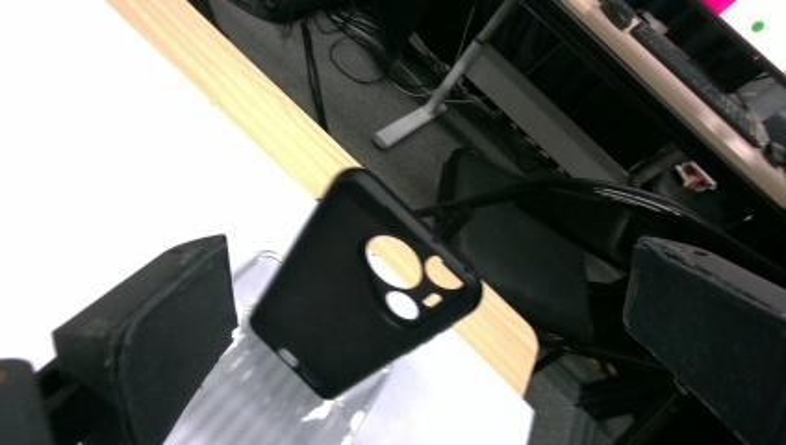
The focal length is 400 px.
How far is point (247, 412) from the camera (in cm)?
24.5
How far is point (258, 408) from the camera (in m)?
0.25
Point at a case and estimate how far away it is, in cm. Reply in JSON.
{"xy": [342, 299], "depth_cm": 20.7}
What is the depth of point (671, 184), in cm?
158.5
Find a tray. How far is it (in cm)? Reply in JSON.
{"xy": [251, 390], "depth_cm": 25.3}
